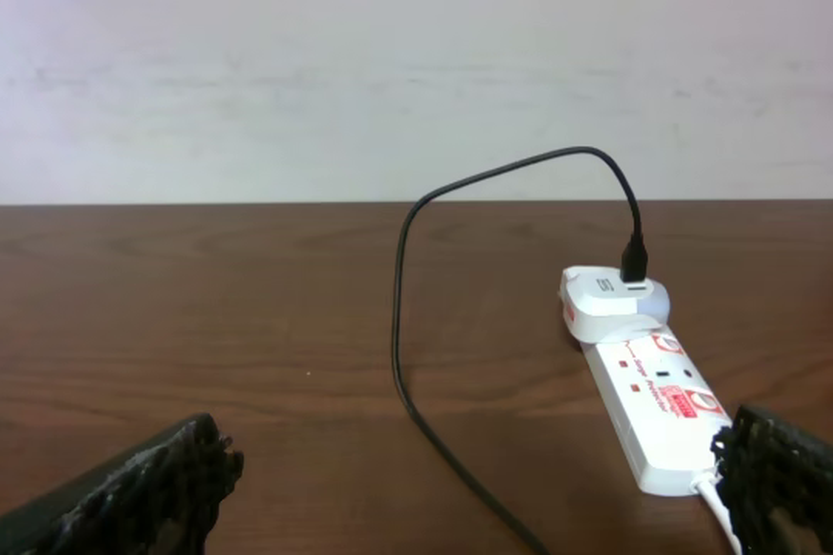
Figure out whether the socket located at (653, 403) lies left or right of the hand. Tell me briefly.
For the socket located at (653, 403), it's right.

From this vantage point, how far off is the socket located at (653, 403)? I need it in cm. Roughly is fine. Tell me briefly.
Maybe 29cm.

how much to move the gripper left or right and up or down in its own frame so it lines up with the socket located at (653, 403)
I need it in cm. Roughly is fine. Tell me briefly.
Move 11cm to the right and 12cm down.

